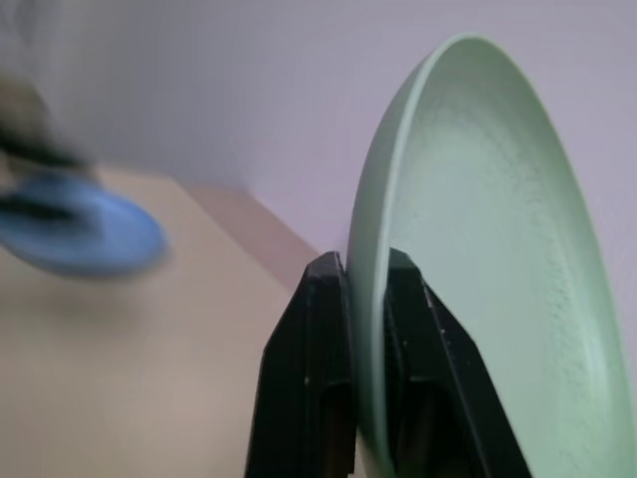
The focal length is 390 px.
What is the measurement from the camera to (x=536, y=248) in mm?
192

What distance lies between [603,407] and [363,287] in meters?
0.19

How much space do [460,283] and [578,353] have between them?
105 millimetres

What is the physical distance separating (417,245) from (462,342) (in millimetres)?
62

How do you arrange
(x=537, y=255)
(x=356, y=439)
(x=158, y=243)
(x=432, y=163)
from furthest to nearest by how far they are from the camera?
(x=158, y=243)
(x=537, y=255)
(x=432, y=163)
(x=356, y=439)

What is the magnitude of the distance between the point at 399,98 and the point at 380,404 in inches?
2.54

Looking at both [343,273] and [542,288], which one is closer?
[343,273]

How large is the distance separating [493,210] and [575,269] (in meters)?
0.08

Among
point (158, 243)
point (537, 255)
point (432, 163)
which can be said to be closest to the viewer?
point (432, 163)

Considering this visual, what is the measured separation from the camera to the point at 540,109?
16.8 centimetres

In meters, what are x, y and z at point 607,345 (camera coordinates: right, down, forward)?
(0.149, 0.055, 0.198)

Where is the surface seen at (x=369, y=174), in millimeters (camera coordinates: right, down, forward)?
(11, -13, 82)

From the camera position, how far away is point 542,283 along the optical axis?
0.633 feet

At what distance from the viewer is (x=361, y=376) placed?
0.07 meters

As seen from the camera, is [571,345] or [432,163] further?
[571,345]

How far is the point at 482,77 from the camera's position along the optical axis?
0.453 feet

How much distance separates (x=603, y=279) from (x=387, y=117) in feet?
0.59

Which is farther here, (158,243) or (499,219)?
(158,243)

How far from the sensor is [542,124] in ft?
0.57

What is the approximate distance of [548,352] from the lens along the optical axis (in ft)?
0.61

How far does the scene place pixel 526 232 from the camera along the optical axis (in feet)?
0.61

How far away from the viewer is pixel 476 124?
15.1 cm

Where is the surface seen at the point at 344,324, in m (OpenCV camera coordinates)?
(0.005, 0.014, 0.065)
